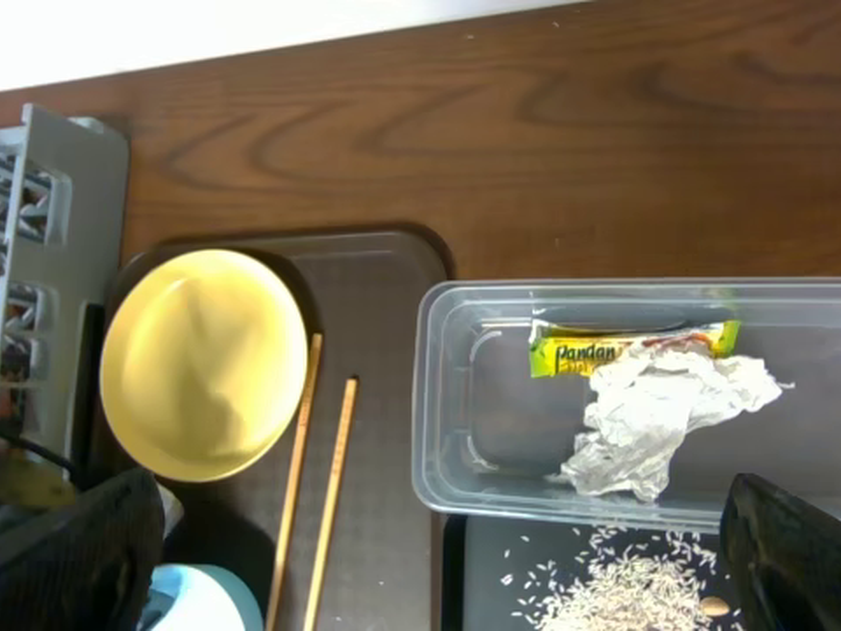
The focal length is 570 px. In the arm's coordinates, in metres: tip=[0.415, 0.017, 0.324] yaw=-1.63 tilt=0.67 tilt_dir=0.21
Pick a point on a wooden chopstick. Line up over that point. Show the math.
Wooden chopstick: at (353, 382)
Going straight down, the gripper lands at: (532, 457)
Offset right in the picture: about -0.136 m
Offset up in the picture: about 0.055 m
Picture right, in the arm's axes = (cos(yaw), sin(yaw)) = (cos(-1.63), sin(-1.63)) = (-0.059, -0.998)
Picture up, in the arm's axes = (-sin(yaw), cos(yaw)) = (0.998, -0.059)
Move = offset right * picture right + offset up * picture up = -0.136 * (-0.059, -0.998) + 0.055 * (0.998, -0.059) = (0.063, 0.132) m
Goal = tip + move = (0.415, 0.017) + (0.063, 0.132) = (0.478, 0.149) m
Distance to move = sqrt(0.063^2 + 0.132^2) = 0.146 m
Lined up already (within 0.02 m)? 0.146 >= 0.02, so no
